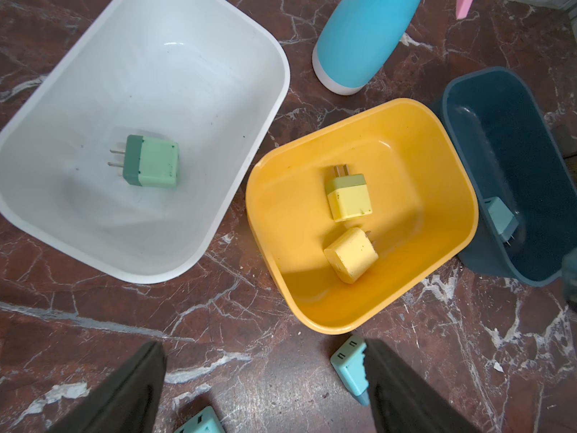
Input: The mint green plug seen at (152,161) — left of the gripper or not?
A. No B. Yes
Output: B.
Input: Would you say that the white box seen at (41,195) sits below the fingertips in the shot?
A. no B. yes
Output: A.
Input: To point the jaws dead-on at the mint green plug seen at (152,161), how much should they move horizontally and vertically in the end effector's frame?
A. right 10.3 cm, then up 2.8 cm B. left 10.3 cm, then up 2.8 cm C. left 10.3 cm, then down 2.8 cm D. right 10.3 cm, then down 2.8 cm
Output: B.
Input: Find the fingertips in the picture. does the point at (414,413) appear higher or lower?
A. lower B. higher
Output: A.
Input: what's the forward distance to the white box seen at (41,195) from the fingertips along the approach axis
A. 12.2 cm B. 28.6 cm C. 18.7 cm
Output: A.
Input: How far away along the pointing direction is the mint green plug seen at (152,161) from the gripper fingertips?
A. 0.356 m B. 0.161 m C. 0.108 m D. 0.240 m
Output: B.
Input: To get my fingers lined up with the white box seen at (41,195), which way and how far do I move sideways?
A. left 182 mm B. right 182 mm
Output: A.
